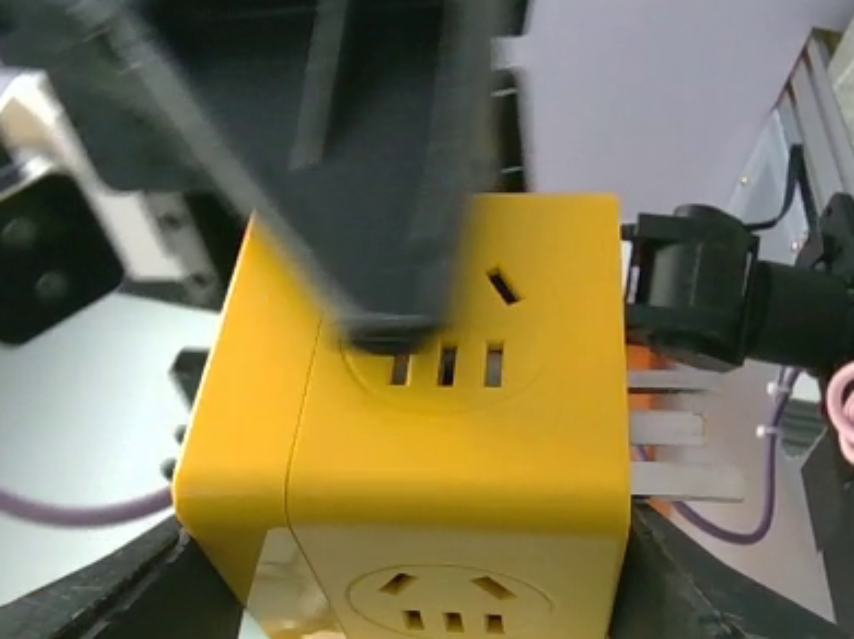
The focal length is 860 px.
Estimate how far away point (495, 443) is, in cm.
10.8
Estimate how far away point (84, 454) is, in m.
3.072
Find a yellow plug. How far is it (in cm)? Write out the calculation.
Position in the image: (410, 506)
Endpoints: (189, 430), (627, 430)
Span in the image = 627 - 189 = 438 px
Actual span ≈ 5.6 cm
Depth = focal length * actual span / span in the image = 860 * 5.6 / 438 = 11.0 cm
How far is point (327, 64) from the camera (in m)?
0.132
